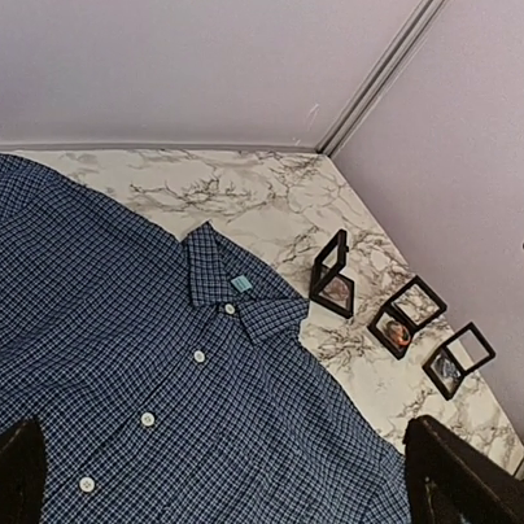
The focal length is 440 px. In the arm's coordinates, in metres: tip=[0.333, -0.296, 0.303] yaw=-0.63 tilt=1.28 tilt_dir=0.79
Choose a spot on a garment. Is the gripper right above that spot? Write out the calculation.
Garment: pixel (43, 302)
Going straight down, the gripper lands: below the image
Offset right in the image ~ -0.056 m
Offset up in the image ~ 0.206 m
Image right, in the arm's axes = (cos(yaw), sin(yaw)) = (cos(-0.63), sin(-0.63)) = (0.808, -0.589)
Image up, in the arm's axes = (-sin(yaw), cos(yaw)) = (0.589, 0.808)
Move = offset right * image right + offset up * image up = -0.056 * (0.808, -0.589) + 0.206 * (0.589, 0.808) = (0.076, 0.199) m
Goal = tip + move = (0.333, -0.296) + (0.076, 0.199) = (0.409, -0.097) m
Length of the move = sqrt(0.076**2 + 0.199**2) = 0.213 m
Lined up (within 0.02 m)? 0.213 >= 0.02, so no
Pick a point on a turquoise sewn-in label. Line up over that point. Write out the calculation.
Turquoise sewn-in label: pixel (241, 283)
Going straight down, the gripper lands: below the image
Offset right in the image ~ 0.158 m
Offset up in the image ~ 0.298 m
Image right, in the arm's axes = (cos(yaw), sin(yaw)) = (cos(-0.63), sin(-0.63)) = (0.808, -0.589)
Image up, in the arm's axes = (-sin(yaw), cos(yaw)) = (0.589, 0.808)
Move = offset right * image right + offset up * image up = 0.158 * (0.808, -0.589) + 0.298 * (0.589, 0.808) = (0.303, 0.148) m
Goal = tip + move = (0.333, -0.296) + (0.303, 0.148) = (0.636, -0.148) m
Length of the move = sqrt(0.303**2 + 0.148**2) = 0.337 m
Lined up before moving (within 0.02 m)? 0.337 >= 0.02, so no
